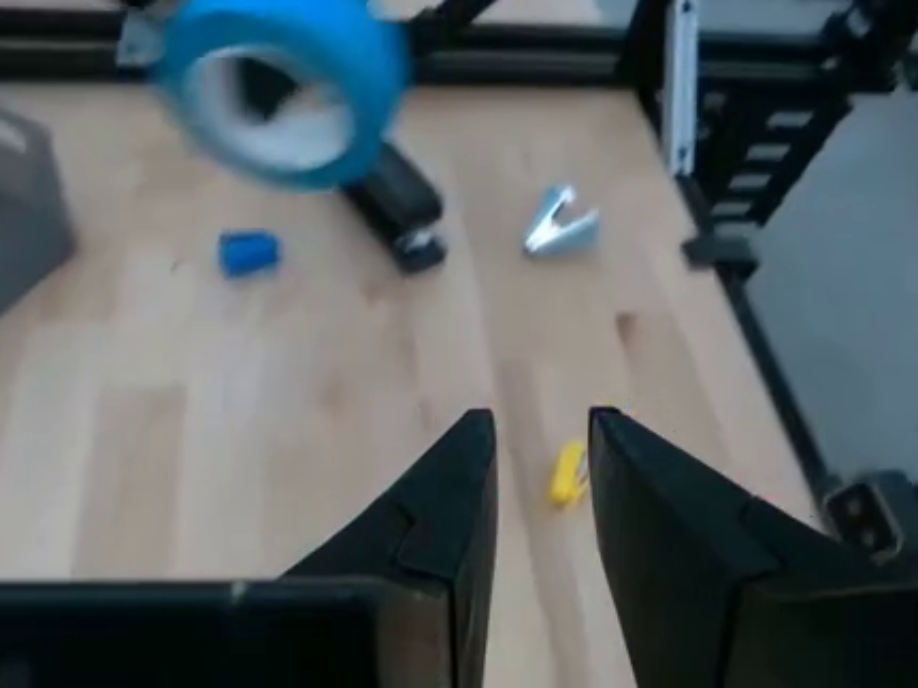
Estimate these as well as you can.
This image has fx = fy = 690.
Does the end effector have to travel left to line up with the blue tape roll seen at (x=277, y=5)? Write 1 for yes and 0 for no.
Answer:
1
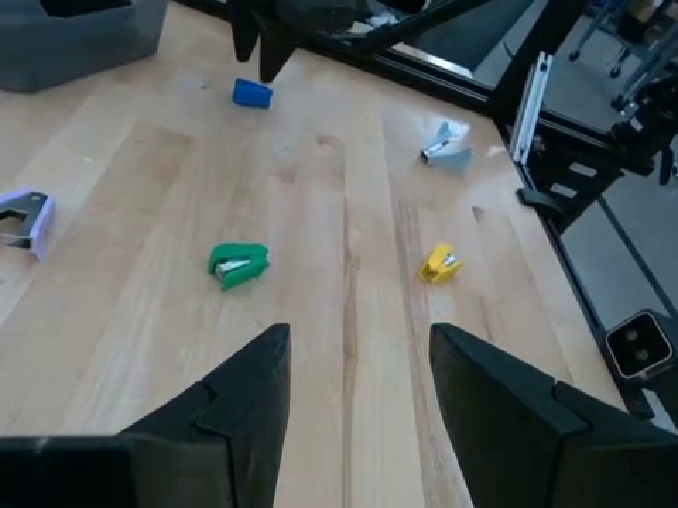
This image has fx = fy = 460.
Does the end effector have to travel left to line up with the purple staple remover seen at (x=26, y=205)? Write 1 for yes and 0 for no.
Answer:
1
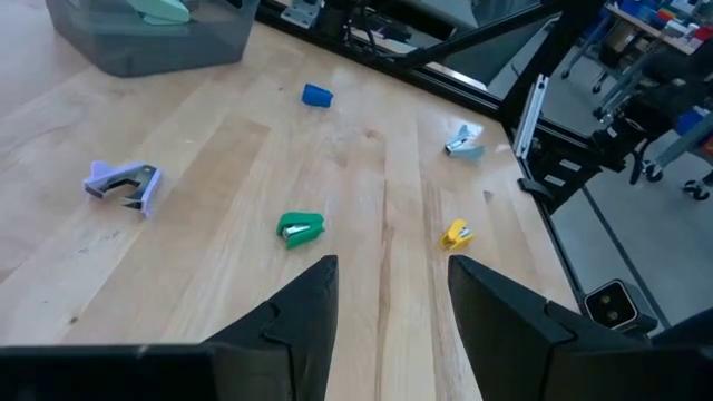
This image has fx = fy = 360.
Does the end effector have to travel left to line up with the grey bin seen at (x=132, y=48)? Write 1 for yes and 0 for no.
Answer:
1
